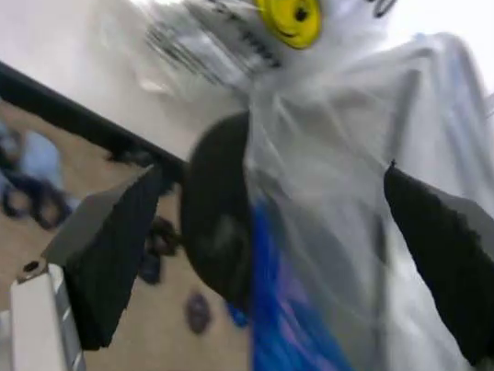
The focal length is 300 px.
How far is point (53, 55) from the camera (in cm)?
41.5
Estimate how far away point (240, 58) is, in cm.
38.6
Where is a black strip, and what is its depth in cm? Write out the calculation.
Position in the image: (20, 90)
Endpoints: (58, 126), (72, 101)
Apparent span = √((72 − 58)² + (126 − 101)²) = 29 px
Real span ≈ 4.5 cm
Depth = focal length × real span / apparent span = 300 × 4.5 / 29 = 46.6 cm
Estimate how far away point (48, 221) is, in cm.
42.6
